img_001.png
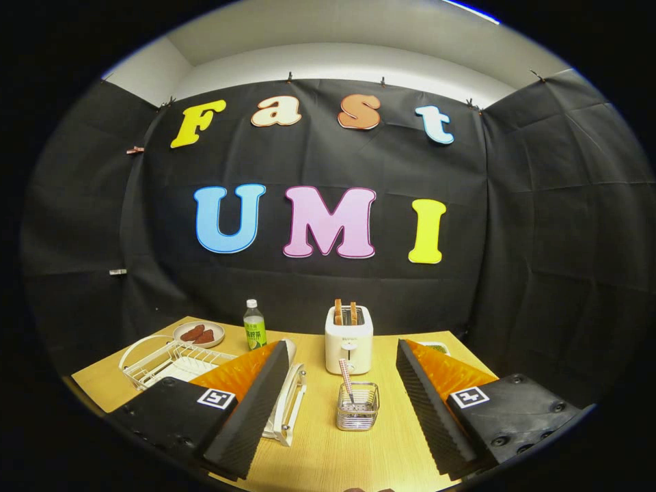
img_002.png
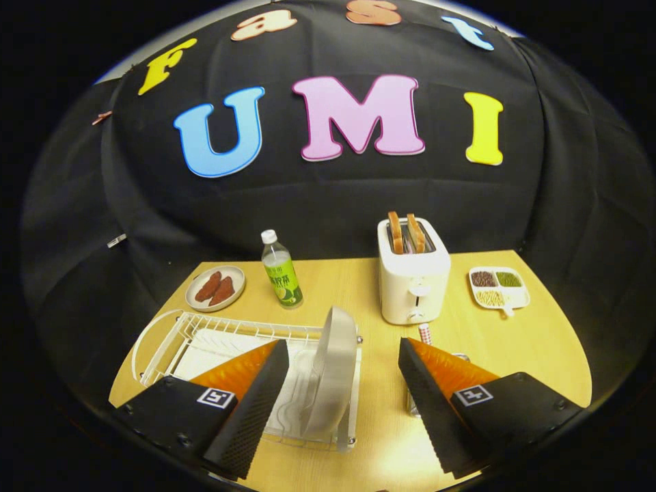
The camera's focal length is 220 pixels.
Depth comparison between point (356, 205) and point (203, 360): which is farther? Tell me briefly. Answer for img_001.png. Point (356, 205), it's more distant.
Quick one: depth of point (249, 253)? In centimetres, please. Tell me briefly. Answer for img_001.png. Around 82.1 cm.
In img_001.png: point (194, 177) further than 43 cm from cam Yep
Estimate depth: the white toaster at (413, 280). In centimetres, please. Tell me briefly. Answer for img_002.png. Roughly 33.3 cm from the viewpoint.
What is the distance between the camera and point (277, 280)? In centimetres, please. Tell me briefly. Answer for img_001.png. I'd say 82.4 cm.
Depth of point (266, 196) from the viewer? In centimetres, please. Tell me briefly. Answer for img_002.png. Roughly 62.9 cm.
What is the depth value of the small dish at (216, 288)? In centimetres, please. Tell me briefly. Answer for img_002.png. I'd say 56.7 cm.
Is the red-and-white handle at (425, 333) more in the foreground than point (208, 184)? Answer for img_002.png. Yep
